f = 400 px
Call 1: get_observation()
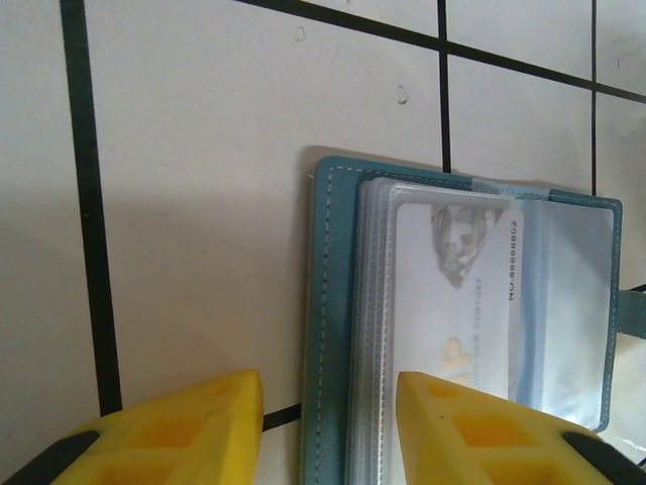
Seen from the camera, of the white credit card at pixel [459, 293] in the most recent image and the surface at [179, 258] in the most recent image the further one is the white credit card at pixel [459, 293] in the most recent image.
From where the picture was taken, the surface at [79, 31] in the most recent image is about 73 mm away.
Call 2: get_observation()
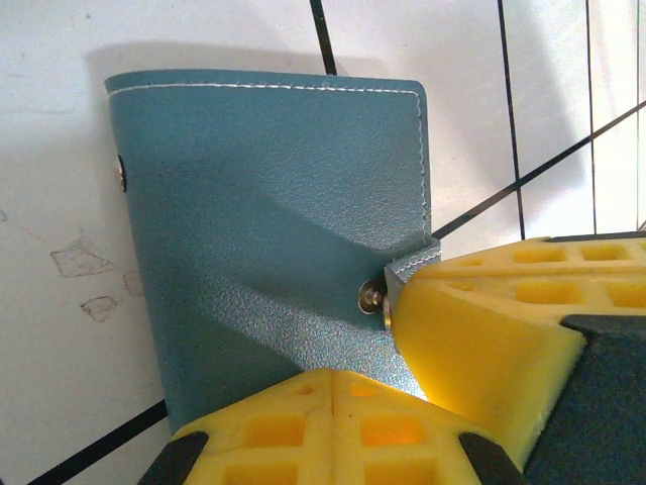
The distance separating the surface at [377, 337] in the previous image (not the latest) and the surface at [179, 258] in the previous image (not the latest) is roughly 51 mm.
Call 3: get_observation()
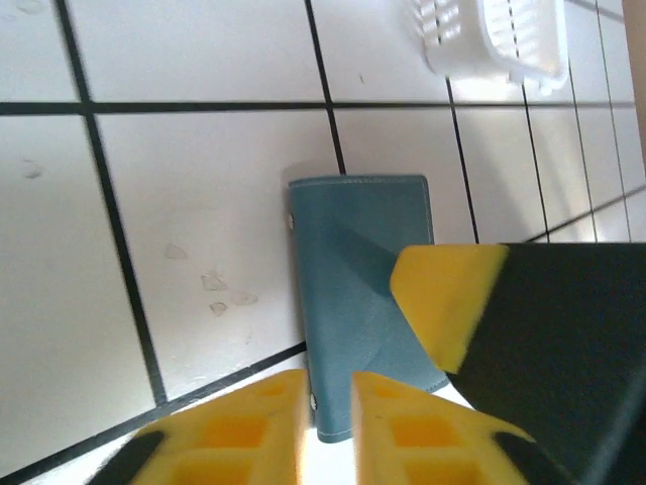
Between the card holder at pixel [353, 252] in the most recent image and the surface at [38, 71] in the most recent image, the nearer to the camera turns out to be the surface at [38, 71] in the most recent image.
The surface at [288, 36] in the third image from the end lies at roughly 95 mm from the camera.
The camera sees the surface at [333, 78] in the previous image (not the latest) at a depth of 87 mm.
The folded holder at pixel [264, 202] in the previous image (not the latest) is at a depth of 80 mm.
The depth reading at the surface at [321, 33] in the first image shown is 100 mm.
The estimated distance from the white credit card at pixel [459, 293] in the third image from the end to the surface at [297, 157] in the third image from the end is 60 mm.
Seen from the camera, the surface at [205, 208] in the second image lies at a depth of 73 mm.
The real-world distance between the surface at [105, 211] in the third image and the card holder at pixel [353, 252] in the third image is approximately 93 mm.
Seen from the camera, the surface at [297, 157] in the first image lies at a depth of 98 mm.
